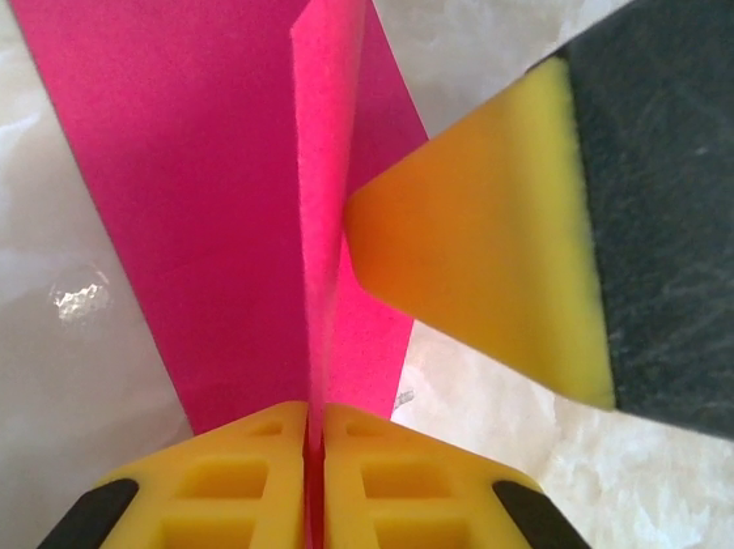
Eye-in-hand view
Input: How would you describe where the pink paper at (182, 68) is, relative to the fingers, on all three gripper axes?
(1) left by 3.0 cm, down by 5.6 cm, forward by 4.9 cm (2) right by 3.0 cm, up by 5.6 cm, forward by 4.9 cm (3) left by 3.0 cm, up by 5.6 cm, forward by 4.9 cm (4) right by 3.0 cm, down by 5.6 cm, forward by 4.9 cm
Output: 3
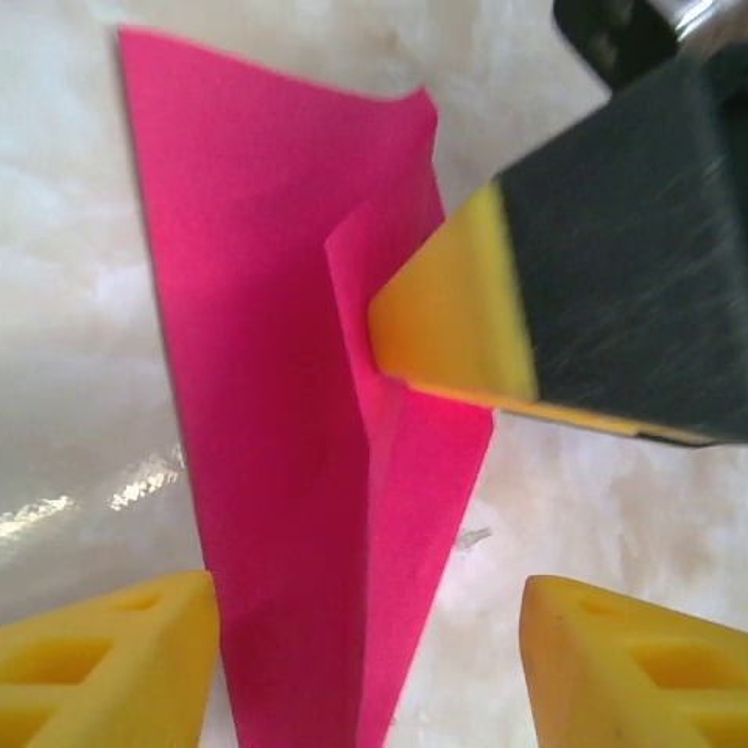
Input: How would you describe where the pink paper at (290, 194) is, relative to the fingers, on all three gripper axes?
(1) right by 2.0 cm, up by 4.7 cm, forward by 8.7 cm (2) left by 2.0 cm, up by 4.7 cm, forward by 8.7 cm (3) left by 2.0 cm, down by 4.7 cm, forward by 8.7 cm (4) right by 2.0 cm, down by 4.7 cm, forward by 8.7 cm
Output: 2
